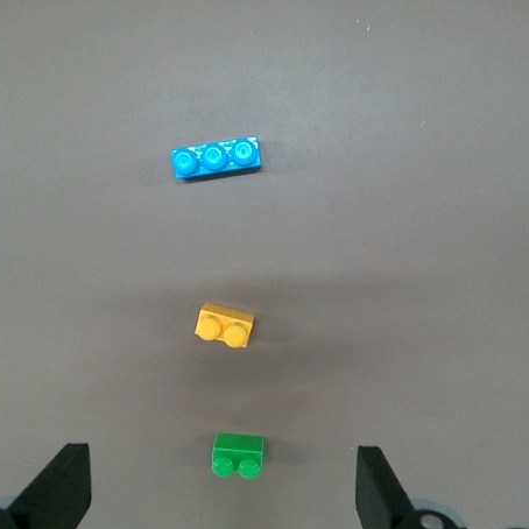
How should the TCP move, along its own three axes, to reach the blue brick at pixel 217,157?
Head 0.029 m left, 0.167 m up and 0.325 m forward.
As viewed from the wrist camera, by how much is the green brick at pixel 237,456 above or below the gripper's line?
Jog 0.184 m down.
How far from the tips of my gripper is the yellow block?
I estimate 0.354 m.
Still short of the green brick at pixel 237,456 after the jaws advance 0.2 m straight ahead?
yes
